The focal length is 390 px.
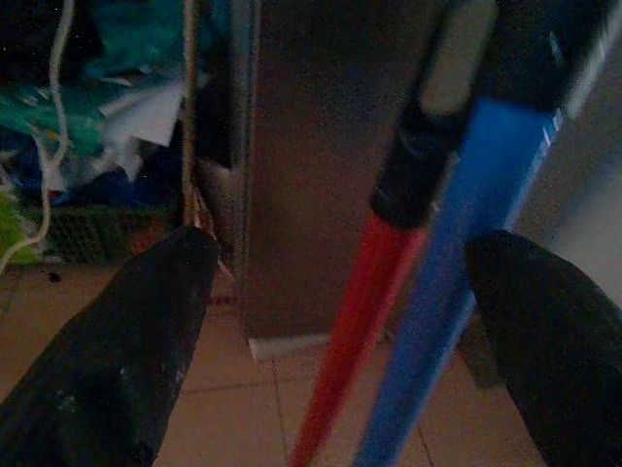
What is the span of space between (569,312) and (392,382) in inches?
3.38

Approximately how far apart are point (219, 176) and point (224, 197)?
0.048 m

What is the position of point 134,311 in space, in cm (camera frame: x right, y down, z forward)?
(-3.0, 1.4, 6.6)

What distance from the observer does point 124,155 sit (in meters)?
0.616

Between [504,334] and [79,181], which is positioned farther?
[79,181]

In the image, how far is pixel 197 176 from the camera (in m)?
0.829

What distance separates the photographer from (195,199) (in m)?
0.806

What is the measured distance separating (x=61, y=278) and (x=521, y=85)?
105.6cm

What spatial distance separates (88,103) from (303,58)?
1.239 ft

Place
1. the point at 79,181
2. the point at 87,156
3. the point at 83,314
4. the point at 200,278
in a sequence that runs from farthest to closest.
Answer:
the point at 79,181 → the point at 87,156 → the point at 200,278 → the point at 83,314

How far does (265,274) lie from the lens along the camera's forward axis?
654 mm

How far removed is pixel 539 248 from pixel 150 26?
0.766 m

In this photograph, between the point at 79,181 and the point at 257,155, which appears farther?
the point at 79,181

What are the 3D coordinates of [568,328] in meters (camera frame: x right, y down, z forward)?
(0.042, 0.017, 0.065)

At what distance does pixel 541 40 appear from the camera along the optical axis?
0.072 metres

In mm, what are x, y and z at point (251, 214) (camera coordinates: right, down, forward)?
(-88, -21, 550)

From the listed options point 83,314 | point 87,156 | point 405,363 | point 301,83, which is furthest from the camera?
point 87,156

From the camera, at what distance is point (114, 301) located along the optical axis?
6.7cm

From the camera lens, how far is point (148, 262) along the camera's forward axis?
0.078m

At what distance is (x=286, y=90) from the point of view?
1.412 feet

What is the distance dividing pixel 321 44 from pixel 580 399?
0.405 meters

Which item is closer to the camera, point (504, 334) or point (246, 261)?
point (504, 334)

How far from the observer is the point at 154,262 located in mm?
78
